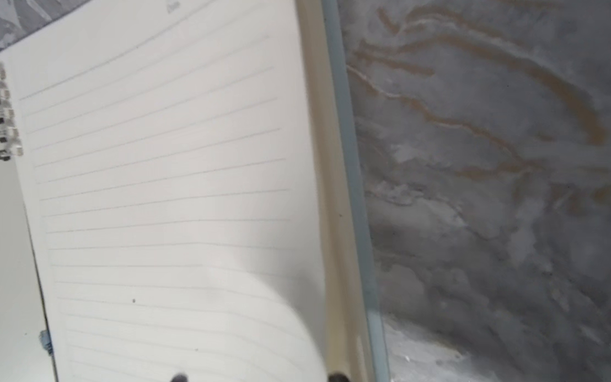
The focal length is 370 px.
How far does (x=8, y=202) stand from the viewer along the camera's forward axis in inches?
7.18

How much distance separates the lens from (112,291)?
6.22 inches

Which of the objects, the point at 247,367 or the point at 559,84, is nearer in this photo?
the point at 559,84

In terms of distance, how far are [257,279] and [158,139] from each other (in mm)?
61

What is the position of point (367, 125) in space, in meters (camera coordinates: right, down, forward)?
(0.017, -0.018, 0.109)

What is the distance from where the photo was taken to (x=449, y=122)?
4.01 inches

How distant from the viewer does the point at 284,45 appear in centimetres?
11.3

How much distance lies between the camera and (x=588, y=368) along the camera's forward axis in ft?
0.321

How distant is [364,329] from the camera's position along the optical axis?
117 mm

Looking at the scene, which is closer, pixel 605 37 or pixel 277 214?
pixel 605 37

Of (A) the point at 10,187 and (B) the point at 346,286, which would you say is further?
(A) the point at 10,187

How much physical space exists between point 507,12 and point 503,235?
5.0 centimetres

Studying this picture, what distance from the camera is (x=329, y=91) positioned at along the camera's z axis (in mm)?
111

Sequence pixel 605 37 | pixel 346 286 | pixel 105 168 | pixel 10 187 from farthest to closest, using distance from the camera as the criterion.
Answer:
pixel 10 187, pixel 105 168, pixel 346 286, pixel 605 37

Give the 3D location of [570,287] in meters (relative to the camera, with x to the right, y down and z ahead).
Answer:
(0.062, 0.021, 0.097)

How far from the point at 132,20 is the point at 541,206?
14.5cm

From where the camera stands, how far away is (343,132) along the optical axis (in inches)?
4.40

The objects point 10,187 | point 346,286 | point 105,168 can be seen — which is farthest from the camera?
point 10,187

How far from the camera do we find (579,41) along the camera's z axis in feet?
0.295

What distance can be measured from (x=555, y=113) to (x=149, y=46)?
0.128 m

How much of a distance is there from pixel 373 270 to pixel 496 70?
0.059 metres

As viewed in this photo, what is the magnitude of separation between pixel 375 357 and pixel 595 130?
0.079 metres

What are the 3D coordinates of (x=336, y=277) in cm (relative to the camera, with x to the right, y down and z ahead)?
(0.9, 2.5, 11.6)
